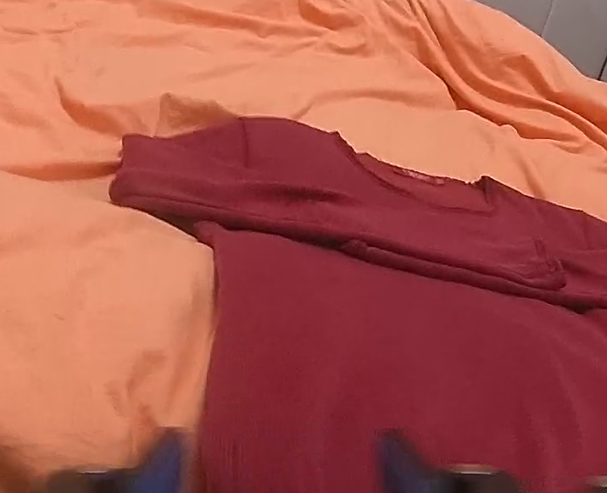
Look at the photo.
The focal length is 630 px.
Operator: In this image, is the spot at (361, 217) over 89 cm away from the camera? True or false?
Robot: False
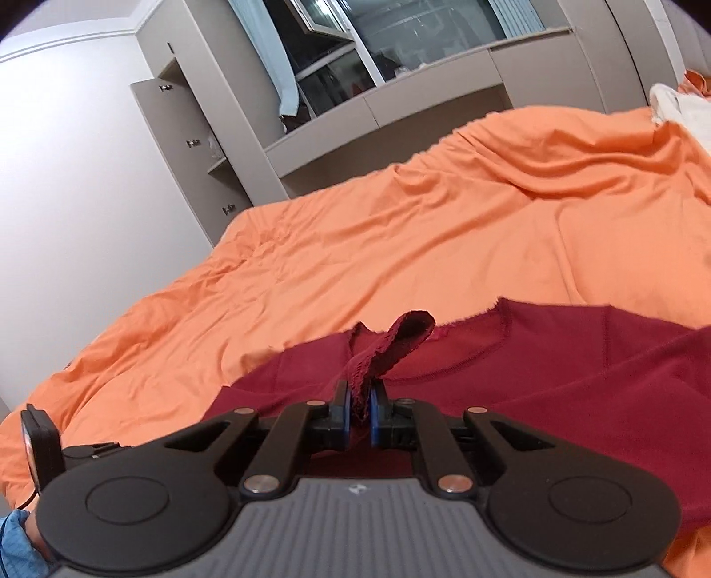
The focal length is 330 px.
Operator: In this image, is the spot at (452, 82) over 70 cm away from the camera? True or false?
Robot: True
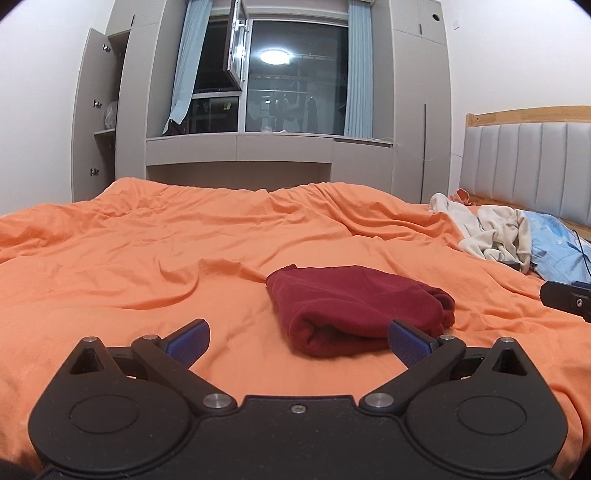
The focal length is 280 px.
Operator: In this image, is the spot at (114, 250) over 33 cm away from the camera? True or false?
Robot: True
